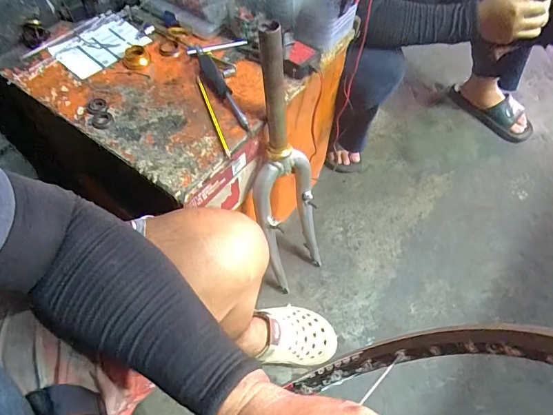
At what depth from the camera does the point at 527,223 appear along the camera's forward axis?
1.046 meters

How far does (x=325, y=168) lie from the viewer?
110.8cm

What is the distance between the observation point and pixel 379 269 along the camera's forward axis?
976 mm

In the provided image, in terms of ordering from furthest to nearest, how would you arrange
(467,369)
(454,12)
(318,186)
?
(318,186)
(467,369)
(454,12)

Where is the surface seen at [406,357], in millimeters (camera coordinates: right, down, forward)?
(150, 173, 448)

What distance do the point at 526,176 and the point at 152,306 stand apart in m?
1.178

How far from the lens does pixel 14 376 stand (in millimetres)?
387

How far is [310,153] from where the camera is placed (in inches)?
31.63

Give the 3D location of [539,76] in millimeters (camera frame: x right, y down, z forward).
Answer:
(905, -449, 1336)

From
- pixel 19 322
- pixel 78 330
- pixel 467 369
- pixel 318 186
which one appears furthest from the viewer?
pixel 318 186

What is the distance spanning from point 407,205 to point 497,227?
0.236 meters

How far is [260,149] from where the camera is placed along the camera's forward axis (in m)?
0.667

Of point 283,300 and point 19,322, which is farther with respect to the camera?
point 283,300

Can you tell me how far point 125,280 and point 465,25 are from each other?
706 mm

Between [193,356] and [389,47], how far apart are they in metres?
0.702

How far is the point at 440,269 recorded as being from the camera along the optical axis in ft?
3.176

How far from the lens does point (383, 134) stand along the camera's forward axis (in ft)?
3.959

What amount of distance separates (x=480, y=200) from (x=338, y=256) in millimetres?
423

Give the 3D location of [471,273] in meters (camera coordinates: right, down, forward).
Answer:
(0.479, 0.162, 0.956)

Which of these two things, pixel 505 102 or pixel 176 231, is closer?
pixel 176 231

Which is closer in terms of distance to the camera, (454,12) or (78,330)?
(78,330)

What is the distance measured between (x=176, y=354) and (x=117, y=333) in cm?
5.5

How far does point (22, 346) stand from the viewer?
39.0 cm
